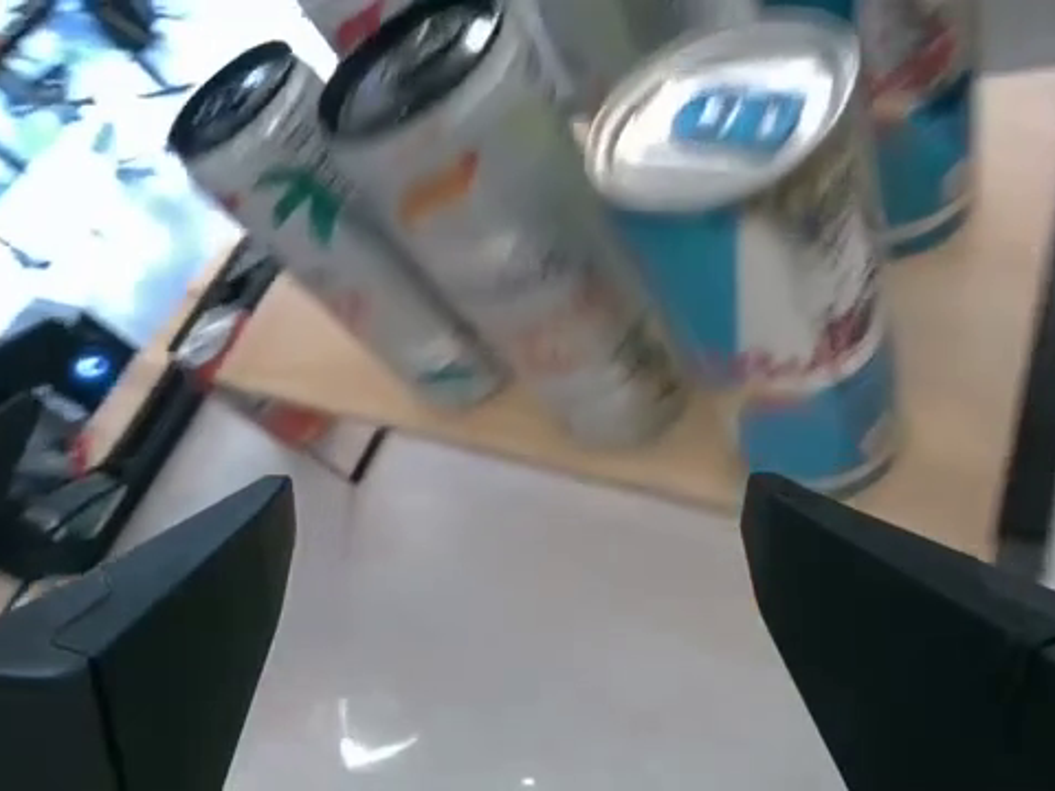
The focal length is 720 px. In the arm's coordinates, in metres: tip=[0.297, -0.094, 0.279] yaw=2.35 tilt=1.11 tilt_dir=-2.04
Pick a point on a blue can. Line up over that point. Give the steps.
Blue can: pixel (765, 244)
Where the gripper would land: below the picture
Offset right in the picture ≈ 0.043 m
Offset up in the picture ≈ 0.060 m
Picture right, in the arm's axes = (cos(yaw), sin(yaw)) = (cos(2.35), sin(2.35)) = (-0.703, 0.711)
Picture up, in the arm's axes = (-sin(yaw), cos(yaw)) = (-0.711, -0.703)
Move = offset right * picture right + offset up * picture up = 0.043 * (-0.703, 0.711) + 0.060 * (-0.711, -0.703) = (-0.073, -0.012) m
New position = tip + move = (0.297, -0.094) + (-0.073, -0.012) = (0.224, -0.106) m
Length of the move = sqrt((-0.073)^2 + (-0.012)^2) = 0.074 m
Lined up before the move (within 0.02 m)? 0.074 >= 0.02, so no
